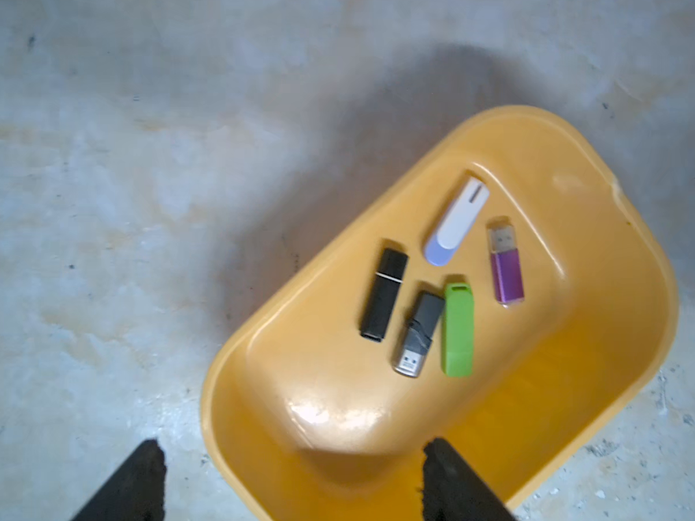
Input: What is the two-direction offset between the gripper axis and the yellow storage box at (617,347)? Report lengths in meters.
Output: 0.175 meters right, 0.060 meters down
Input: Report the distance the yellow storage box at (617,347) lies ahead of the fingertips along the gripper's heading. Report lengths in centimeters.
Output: 10.4 centimeters
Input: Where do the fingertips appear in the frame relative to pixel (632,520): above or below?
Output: above
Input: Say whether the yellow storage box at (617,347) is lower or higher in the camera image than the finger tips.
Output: higher
